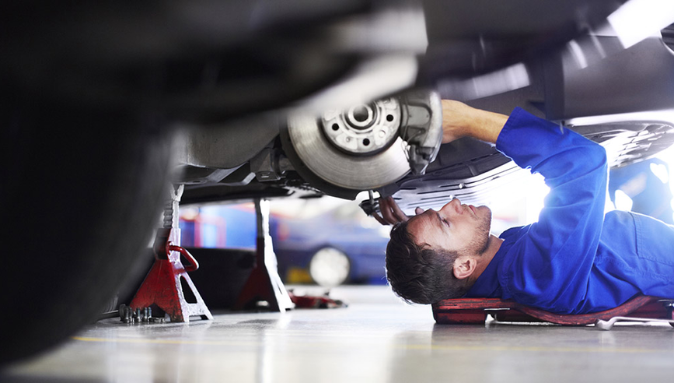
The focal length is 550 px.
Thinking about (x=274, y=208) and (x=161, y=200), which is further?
(x=274, y=208)

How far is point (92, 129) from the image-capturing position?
46cm

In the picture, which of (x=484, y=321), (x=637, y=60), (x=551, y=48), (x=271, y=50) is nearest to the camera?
(x=271, y=50)

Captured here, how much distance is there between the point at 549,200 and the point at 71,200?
120cm

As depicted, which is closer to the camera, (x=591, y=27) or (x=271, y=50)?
(x=271, y=50)

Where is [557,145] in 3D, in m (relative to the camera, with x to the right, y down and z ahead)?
(0.55, -0.11, 1.37)

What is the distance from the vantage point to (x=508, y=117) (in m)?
1.39

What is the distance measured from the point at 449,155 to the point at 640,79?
548 millimetres

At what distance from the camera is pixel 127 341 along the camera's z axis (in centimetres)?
105

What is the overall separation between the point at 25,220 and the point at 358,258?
511 cm

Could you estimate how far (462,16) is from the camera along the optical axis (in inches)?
17.2

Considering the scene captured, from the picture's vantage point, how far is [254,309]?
7.37ft

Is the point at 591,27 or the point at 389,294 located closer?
the point at 591,27

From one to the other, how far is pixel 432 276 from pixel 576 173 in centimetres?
51

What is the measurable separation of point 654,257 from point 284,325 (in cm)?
99

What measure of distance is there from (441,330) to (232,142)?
0.68m

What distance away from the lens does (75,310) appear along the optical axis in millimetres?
553

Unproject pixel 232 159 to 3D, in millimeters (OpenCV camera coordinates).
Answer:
(-256, -77, 1338)

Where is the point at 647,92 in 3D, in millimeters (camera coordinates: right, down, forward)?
(693, -221, 1225)

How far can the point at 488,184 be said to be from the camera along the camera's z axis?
1.84 metres

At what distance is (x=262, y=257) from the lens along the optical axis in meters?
2.27

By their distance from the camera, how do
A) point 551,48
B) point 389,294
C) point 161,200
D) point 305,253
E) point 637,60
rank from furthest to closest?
point 305,253
point 389,294
point 637,60
point 161,200
point 551,48

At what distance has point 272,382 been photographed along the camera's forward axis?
56cm
